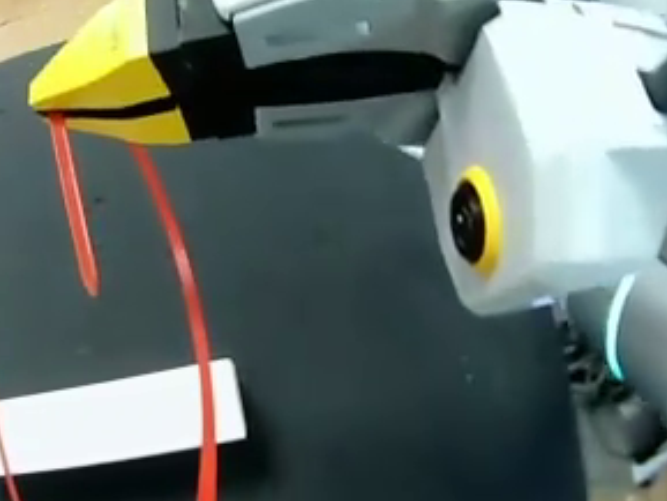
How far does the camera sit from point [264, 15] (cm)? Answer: about 10.4 centimetres
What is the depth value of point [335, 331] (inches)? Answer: about 19.6 inches
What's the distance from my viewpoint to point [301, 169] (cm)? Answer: about 54.7 centimetres
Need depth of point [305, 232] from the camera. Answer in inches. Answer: about 20.7 inches
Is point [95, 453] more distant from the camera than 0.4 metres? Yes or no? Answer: no
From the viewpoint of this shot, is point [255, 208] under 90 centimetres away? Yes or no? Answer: yes
